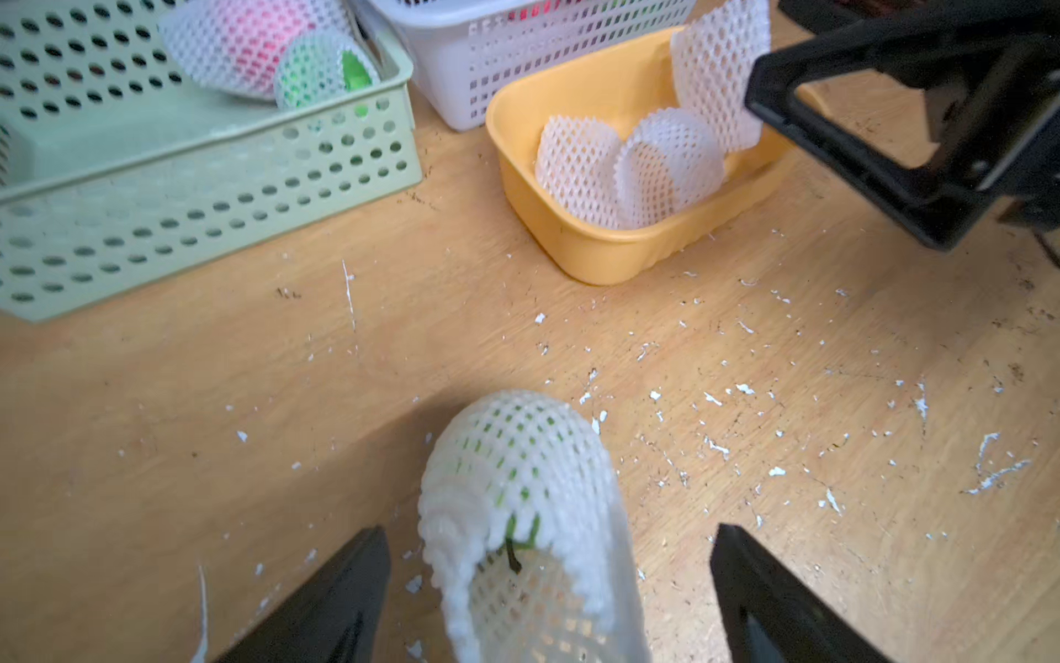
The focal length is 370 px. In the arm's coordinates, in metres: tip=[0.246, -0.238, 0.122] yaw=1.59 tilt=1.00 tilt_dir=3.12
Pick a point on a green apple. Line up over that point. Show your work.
Green apple: at (523, 529)
Going straight down, the gripper lands at: (538, 550)
Gap right in the picture: about -0.004 m
Gap up in the picture: about 0.005 m
Picture right, in the arm's axes = (cos(yaw), sin(yaw)) = (cos(1.59), sin(1.59)) = (-0.019, 1.000)
Picture up, in the arm's axes = (-sin(yaw), cos(yaw)) = (-1.000, -0.019)
Move = gap right * picture right + gap up * picture up = -0.004 * (-0.019, 1.000) + 0.005 * (-1.000, -0.019) = (-0.005, -0.004) m
New position = tip + move = (0.246, -0.238) + (-0.005, -0.004) = (0.241, -0.242) m
Distance to move = sqrt((-0.005)^2 + (-0.004)^2) = 0.006 m
Lined up before moving (within 0.02 m)? 0.006 < 0.02, so yes
